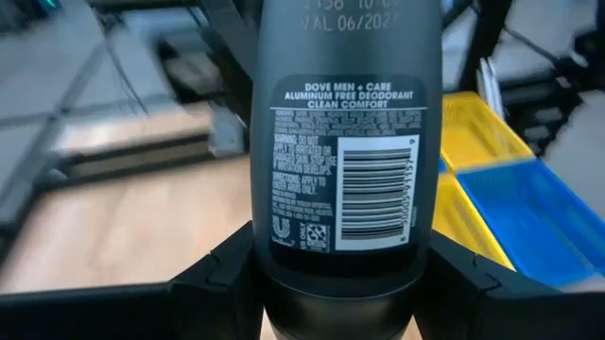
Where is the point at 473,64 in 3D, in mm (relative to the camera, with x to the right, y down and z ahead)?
(264, -170, 477)

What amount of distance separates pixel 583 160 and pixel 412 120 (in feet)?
6.448

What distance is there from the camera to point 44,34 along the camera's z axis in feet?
11.256

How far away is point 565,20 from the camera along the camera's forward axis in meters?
2.600

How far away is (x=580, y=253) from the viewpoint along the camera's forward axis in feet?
1.122

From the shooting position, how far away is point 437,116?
6.8 cm

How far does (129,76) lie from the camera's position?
2585mm

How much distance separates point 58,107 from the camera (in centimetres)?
234.7

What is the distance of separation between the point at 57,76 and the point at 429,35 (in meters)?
3.574

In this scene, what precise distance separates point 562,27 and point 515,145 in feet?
9.907

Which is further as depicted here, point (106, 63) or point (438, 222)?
point (106, 63)

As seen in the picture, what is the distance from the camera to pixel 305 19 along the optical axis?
61 mm

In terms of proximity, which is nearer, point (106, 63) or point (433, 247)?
point (433, 247)

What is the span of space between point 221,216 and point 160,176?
14.8 cm

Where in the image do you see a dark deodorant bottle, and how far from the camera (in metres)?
(345, 161), 0.064 metres

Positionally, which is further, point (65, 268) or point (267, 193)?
point (65, 268)

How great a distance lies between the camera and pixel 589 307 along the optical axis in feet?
0.124

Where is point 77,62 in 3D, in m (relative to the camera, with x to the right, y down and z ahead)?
(-2.147, -1.044, 2.864)
